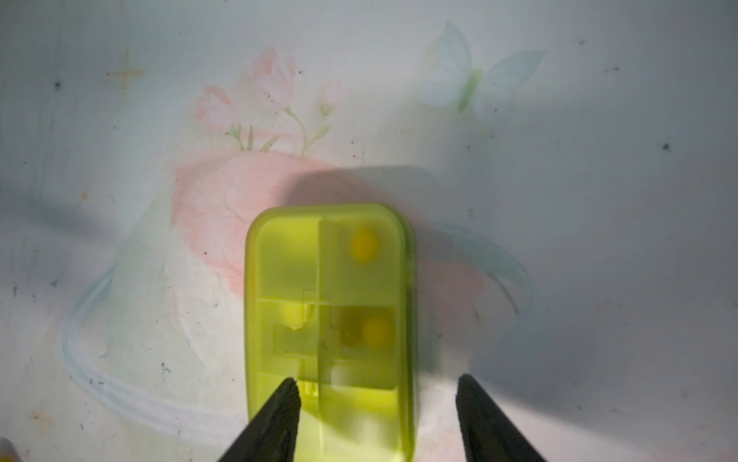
I want to know the distance between the gripper fingertips and the yellow-green lid at (x=321, y=334). In metres, please. Round it. Number only.
=> 0.03
